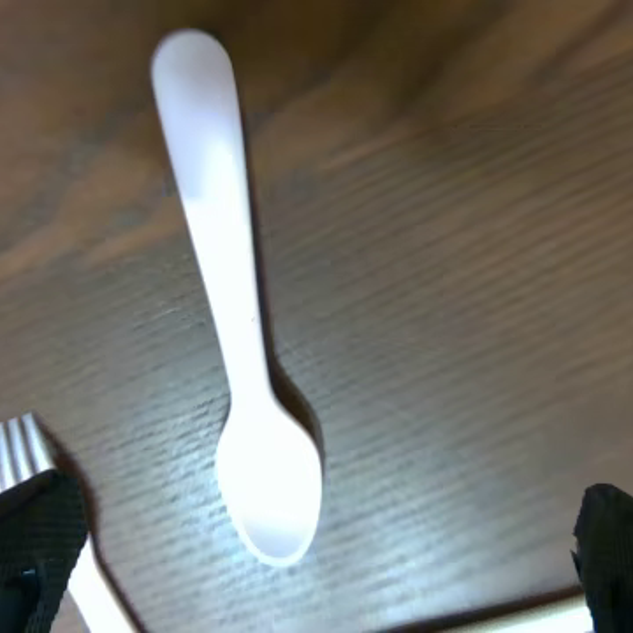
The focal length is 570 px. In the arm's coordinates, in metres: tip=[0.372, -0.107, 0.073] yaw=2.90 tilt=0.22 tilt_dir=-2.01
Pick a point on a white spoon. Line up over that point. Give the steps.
White spoon: at (269, 466)
Going straight down, the gripper lands at: (314, 365)
Gap right in the image: about -0.014 m
Gap up in the image: about -0.031 m
Image right, in the arm's axes = (cos(yaw), sin(yaw)) = (cos(2.90), sin(2.90)) = (-0.971, 0.239)
Image up, in the arm's axes = (-sin(yaw), cos(yaw)) = (-0.239, -0.971)
Move = gap right * image right + gap up * image up = -0.014 * (-0.971, 0.239) + (-0.031) * (-0.239, -0.971) = (0.021, 0.027) m
New position = tip + move = (0.372, -0.107) + (0.021, 0.027) = (0.393, -0.080) m
Length of the move = sqrt(0.021^2 + 0.027^2) = 0.034 m
Lined up to begin with (within 0.02 m)? 0.034 >= 0.02, so no
